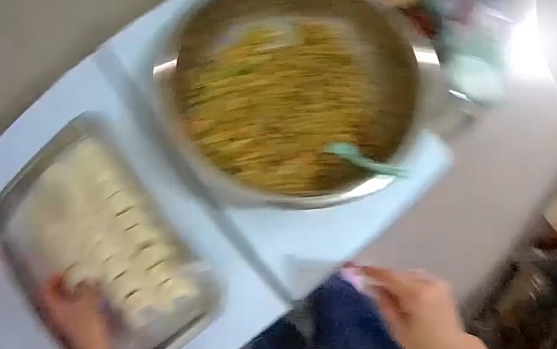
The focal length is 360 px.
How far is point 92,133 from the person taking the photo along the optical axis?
475mm

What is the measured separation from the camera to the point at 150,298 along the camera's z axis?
0.444 meters

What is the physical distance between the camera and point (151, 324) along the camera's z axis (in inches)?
17.25

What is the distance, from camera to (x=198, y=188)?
491 millimetres

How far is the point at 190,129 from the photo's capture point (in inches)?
19.28

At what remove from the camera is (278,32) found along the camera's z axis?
553 mm

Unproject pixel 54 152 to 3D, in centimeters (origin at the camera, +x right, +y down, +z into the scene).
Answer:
(-33.3, -3.6, 46.1)

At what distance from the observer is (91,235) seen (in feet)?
1.483

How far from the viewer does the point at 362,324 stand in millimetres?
457

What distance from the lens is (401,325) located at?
311mm
